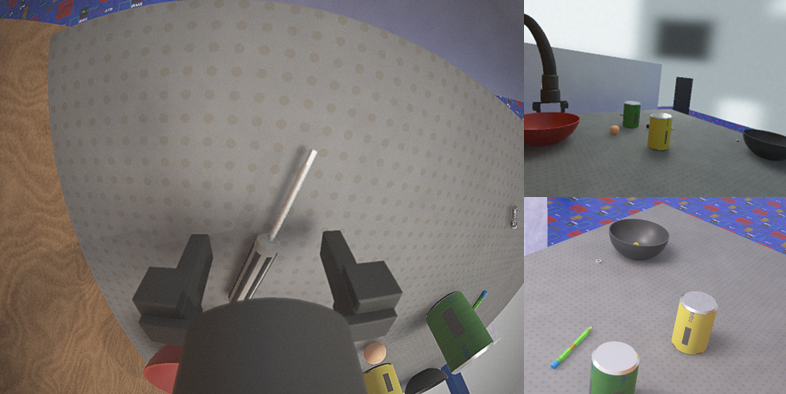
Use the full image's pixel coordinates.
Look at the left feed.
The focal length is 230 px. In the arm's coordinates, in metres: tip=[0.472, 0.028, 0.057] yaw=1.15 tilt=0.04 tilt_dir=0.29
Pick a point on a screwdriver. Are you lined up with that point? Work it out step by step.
Screwdriver: pixel (266, 245)
Going straight down, the gripper lands at: (265, 226)
Offset right in the picture ≈ 0.001 m
Offset up in the picture ≈ -0.004 m
Picture right, in the arm's axes = (cos(yaw), sin(yaw)) = (cos(1.15), sin(1.15)) = (0.408, 0.913)
Picture up, in the arm's axes = (-sin(yaw), cos(yaw)) = (-0.913, 0.408)
Move = offset right × picture right + offset up × picture up = 0.001 × (0.408, 0.913) + (-0.004) × (-0.913, 0.408) = (0.004, -0.001) m
New position = tip + move = (0.472, 0.028) + (0.004, -0.001) = (0.476, 0.027) m
Distance to move = √(0.004² + (-0.001)²) = 0.004 m
Lined up (within 0.02 m)? 0.004 < 0.02, so yes
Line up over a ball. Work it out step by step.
Ball: pixel (374, 353)
Going straight down, the gripper lands at: (265, 226)
Offset right in the picture ≈ 0.154 m
Offset up in the picture ≈ -0.219 m
Picture right, in the arm's axes = (cos(yaw), sin(yaw)) = (cos(1.15), sin(1.15)) = (0.408, 0.913)
Picture up, in the arm's axes = (-sin(yaw), cos(yaw)) = (-0.913, 0.408)
Move = offset right × picture right + offset up × picture up = 0.154 × (0.408, 0.913) + (-0.219) × (-0.913, 0.408) = (0.263, 0.051) m
New position = tip + move = (0.472, 0.028) + (0.263, 0.051) = (0.735, 0.079) m
Distance to move = √(0.263² + 0.051²) = 0.268 m
Lined up to begin with (within 0.02 m)? 0.268 ≥ 0.02, so no
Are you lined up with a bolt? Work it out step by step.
Bolt: pixel (513, 219)
Going straight down, the gripper lands at: (265, 226)
Offset right in the picture ≈ 0.340 m
Offset up in the picture ≈ -0.013 m (measured parallel to the ground, though from here the point appears above the landing spot)
Picture right, in the arm's axes = (cos(yaw), sin(yaw)) = (cos(1.15), sin(1.15)) = (0.408, 0.913)
Picture up, in the arm's axes = (-sin(yaw), cos(yaw)) = (-0.913, 0.408)
Move = offset right × picture right + offset up × picture up = 0.340 × (0.408, 0.913) + (-0.013) × (-0.913, 0.408) = (0.151, 0.305) m
New position = tip + move = (0.472, 0.028) + (0.151, 0.305) = (0.623, 0.333) m
Distance to move = √(0.151² + 0.305²) = 0.340 m
Lined up (within 0.02 m)? 0.340 ≥ 0.02, so no
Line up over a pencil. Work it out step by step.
Pencil: pixel (480, 299)
Going straight down, the gripper lands at: (265, 226)
Offset right in the picture ≈ 0.404 m
Offset up in the picture ≈ -0.198 m
Picture right, in the arm's axes = (cos(yaw), sin(yaw)) = (cos(1.15), sin(1.15)) = (0.408, 0.913)
Picture up, in the arm's axes = (-sin(yaw), cos(yaw)) = (-0.913, 0.408)
Move = offset right × picture right + offset up × picture up = 0.404 × (0.408, 0.913) + (-0.198) × (-0.913, 0.408) = (0.346, 0.288) m
New position = tip + move = (0.472, 0.028) + (0.346, 0.288) = (0.818, 0.316) m
Distance to move = √(0.346² + 0.288²) = 0.450 m
Lined up to begin with (within 0.02 m)? 0.450 ≥ 0.02, so no
